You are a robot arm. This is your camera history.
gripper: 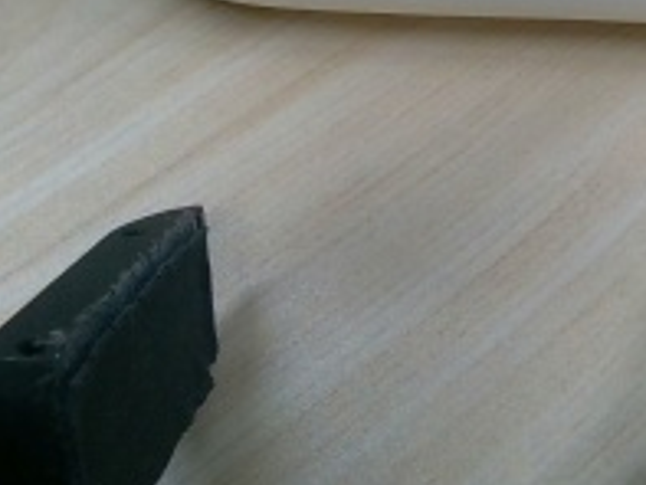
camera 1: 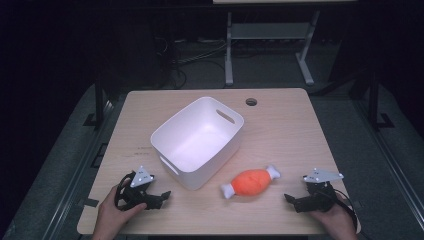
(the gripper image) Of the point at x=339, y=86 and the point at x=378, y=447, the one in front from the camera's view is the point at x=378, y=447.
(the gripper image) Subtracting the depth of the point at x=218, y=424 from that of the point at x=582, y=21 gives 2.7 cm.
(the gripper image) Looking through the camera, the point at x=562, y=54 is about 15.5 cm away.
